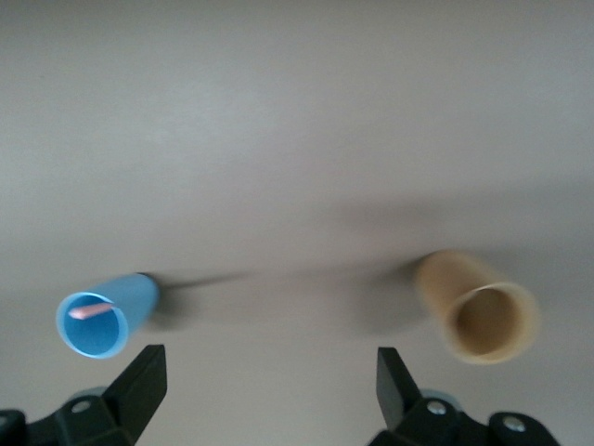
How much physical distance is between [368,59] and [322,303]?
30.6 cm

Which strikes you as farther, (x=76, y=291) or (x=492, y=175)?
(x=76, y=291)

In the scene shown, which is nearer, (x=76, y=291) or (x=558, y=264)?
(x=558, y=264)

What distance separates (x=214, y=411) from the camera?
521 mm

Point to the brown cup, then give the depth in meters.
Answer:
(480, 309), 0.410 meters

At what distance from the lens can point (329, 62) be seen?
418 millimetres

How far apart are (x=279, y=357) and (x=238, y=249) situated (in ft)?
0.529

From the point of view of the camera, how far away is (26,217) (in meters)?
0.488

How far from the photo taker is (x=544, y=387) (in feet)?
1.548

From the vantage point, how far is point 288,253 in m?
0.466

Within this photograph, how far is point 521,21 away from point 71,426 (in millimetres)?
509

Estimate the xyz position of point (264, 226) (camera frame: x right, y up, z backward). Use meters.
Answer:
(-0.044, -0.002, -0.461)

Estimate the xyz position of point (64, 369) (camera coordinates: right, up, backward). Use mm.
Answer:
(-350, -216, -530)

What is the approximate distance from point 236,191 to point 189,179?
0.062 m

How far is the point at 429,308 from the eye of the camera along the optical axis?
1.520ft

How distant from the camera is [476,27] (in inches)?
15.64

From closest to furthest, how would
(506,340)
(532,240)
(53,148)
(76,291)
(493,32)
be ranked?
(506,340)
(493,32)
(532,240)
(53,148)
(76,291)

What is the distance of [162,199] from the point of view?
0.466 meters
